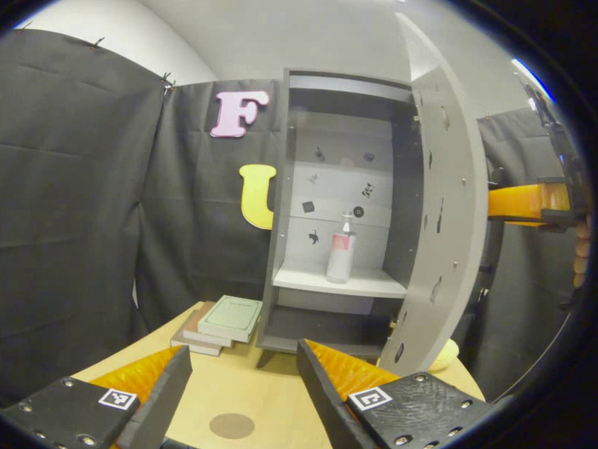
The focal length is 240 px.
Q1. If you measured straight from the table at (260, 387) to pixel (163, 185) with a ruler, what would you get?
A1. 1012 mm

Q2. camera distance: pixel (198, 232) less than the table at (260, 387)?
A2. no

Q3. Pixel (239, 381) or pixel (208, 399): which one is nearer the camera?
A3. pixel (208, 399)

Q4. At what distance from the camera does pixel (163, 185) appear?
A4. 932 mm

